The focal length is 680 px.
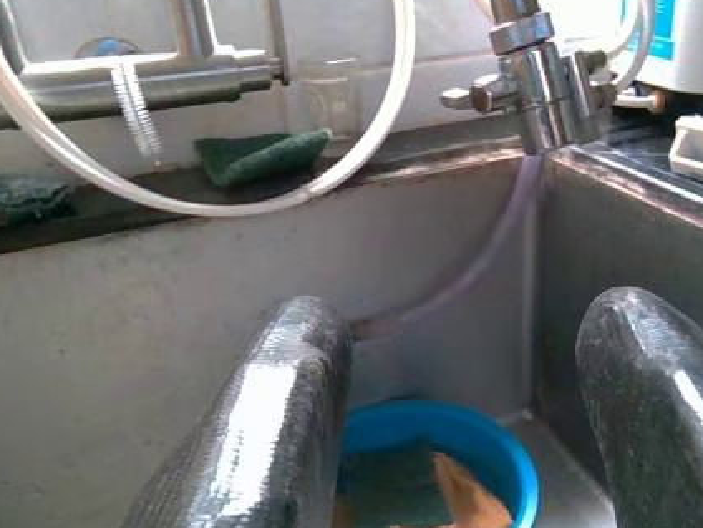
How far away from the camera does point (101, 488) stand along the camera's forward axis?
0.42 m

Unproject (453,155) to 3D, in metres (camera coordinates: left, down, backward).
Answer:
(-0.066, -0.069, -0.426)

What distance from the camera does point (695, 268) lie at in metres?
0.30

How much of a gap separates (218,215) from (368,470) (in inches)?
7.48

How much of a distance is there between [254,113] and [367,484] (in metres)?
0.24

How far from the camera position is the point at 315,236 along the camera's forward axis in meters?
0.41

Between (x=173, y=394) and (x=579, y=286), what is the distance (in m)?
0.26

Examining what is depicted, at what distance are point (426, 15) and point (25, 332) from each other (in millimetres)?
300

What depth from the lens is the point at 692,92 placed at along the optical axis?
1.225ft

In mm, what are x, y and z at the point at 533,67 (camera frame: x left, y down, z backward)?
(-71, -76, -257)

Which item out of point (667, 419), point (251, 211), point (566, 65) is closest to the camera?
point (667, 419)

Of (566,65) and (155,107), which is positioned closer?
(566,65)

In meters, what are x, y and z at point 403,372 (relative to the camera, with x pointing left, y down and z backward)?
(-0.037, 0.073, -0.455)

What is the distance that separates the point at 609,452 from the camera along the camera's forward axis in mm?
86

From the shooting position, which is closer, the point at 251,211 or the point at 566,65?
the point at 566,65

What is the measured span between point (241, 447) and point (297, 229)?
1.120 ft

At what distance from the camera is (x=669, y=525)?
6.6cm

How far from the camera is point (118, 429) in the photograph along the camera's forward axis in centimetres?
41.1

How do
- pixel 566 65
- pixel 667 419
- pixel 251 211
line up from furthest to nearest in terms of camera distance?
1. pixel 251 211
2. pixel 566 65
3. pixel 667 419

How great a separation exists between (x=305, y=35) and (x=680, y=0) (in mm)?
214

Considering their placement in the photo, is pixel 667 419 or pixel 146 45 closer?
pixel 667 419

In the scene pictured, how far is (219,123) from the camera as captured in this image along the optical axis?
16.38 inches

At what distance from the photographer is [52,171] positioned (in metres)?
0.38
